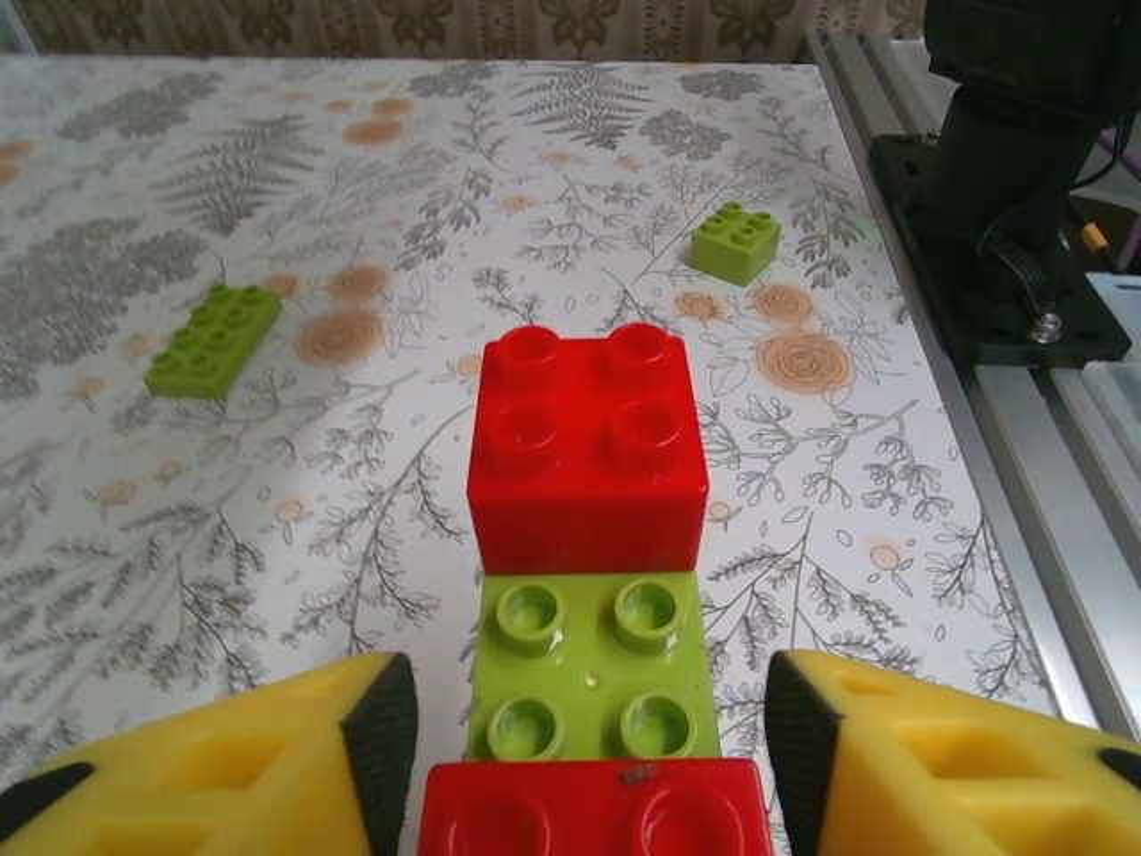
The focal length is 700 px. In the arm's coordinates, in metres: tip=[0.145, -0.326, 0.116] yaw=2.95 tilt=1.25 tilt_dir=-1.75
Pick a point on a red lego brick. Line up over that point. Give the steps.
Red lego brick: pixel (589, 482)
Where the gripper would land: (590, 683)
Offset right in the image ~ 0.001 m
Offset up in the image ~ 0.015 m
Image right, in the arm's axes = (cos(yaw), sin(yaw)) = (cos(2.95), sin(2.95)) = (-0.982, 0.190)
Image up, in the arm's axes = (-sin(yaw), cos(yaw)) = (-0.190, -0.982)
Move = offset right * image right + offset up * image up = 0.001 * (-0.982, 0.190) + 0.015 * (-0.190, -0.982) = (-0.004, -0.015) m
New position = tip + move = (0.145, -0.326) + (-0.004, -0.015) = (0.141, -0.341) m
Distance to move = sqrt((-0.004)**2 + (-0.015)**2) = 0.016 m
Lined up already (within 0.02 m)? 0.016 < 0.02, so yes
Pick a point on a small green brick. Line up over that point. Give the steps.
Small green brick: pixel (207, 352)
Where the gripper would land: (590, 683)
Offset right in the image ~ -0.161 m
Offset up in the image ~ 0.187 m
Image right, in the arm's axes = (cos(yaw), sin(yaw)) = (cos(2.95), sin(2.95)) = (-0.982, 0.190)
Image up, in the arm's axes = (-sin(yaw), cos(yaw)) = (-0.190, -0.982)
Move = offset right * image right + offset up * image up = -0.161 * (-0.982, 0.190) + 0.187 * (-0.190, -0.982) = (0.123, -0.214) m
New position = tip + move = (0.145, -0.326) + (0.123, -0.214) = (0.268, -0.540) m
Distance to move = sqrt(0.123**2 + (-0.214)**2) = 0.247 m
Lined up already (within 0.02 m)? 0.247 >= 0.02, so no
